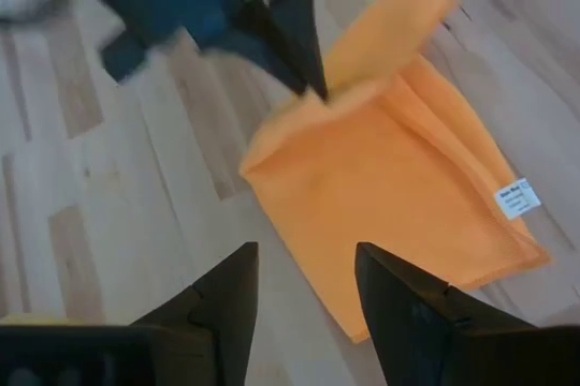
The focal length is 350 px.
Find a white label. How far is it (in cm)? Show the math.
Location: (515, 197)
Edge pixels: (509, 185), (524, 212)
Span in pixels = √((524 − 509)² + (212 − 185)²) = 31 px
Physical span ≈ 2.2 cm
Distance = focal length × physical span / span in pixels = 350 × 2.2 / 31 = 24.8 cm
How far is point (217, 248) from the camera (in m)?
0.307
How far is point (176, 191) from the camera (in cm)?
33.2
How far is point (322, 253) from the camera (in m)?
0.281
